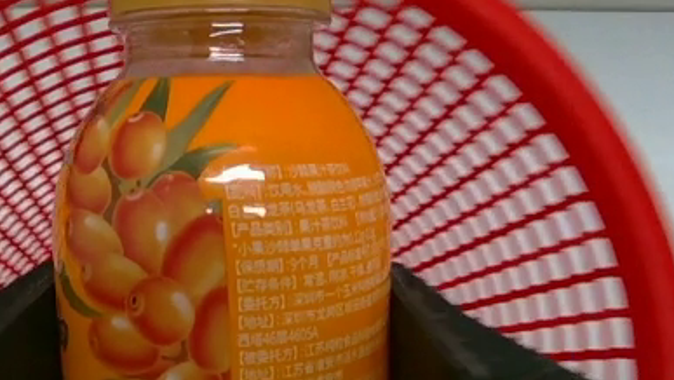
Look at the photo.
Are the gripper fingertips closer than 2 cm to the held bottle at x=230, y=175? nope
